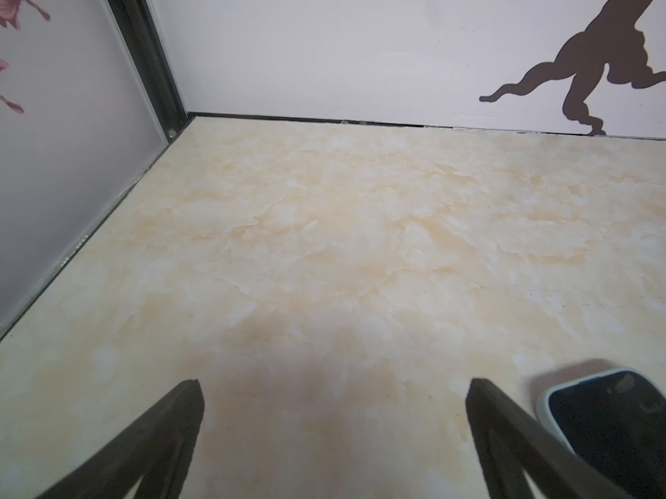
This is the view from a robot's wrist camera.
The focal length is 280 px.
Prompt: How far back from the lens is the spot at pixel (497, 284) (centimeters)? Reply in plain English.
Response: The camera sees the spot at pixel (497, 284) at a depth of 22.3 cm.

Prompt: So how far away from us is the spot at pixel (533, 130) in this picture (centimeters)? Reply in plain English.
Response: In this image, the depth of the spot at pixel (533, 130) is roughly 41.3 cm.

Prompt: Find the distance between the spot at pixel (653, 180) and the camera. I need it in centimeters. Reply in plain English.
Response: Measured from the camera, the spot at pixel (653, 180) is 31.4 cm away.

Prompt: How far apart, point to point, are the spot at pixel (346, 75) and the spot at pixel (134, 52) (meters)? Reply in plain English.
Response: The direct distance between the spot at pixel (346, 75) and the spot at pixel (134, 52) works out to 0.280 m.

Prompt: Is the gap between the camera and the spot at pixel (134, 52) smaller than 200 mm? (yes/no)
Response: no

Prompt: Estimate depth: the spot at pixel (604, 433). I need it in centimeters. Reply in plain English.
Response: The distance between the lens and the spot at pixel (604, 433) is 15.4 cm.

